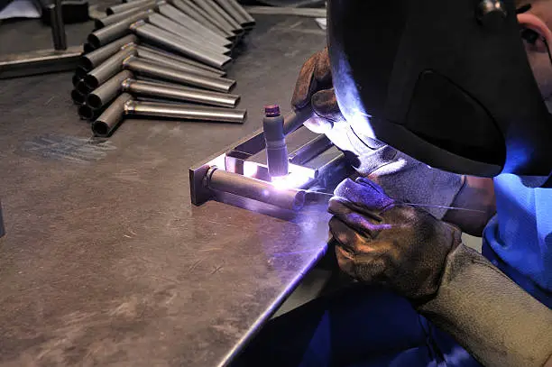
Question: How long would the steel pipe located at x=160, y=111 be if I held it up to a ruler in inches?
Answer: 9.8

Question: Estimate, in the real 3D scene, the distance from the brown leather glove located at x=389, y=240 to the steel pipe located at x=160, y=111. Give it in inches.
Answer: 22.2

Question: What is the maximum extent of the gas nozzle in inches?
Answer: 3.5

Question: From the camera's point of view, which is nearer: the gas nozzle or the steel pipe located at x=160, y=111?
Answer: gas nozzle

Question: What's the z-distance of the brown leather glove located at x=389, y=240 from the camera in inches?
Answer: 42.8

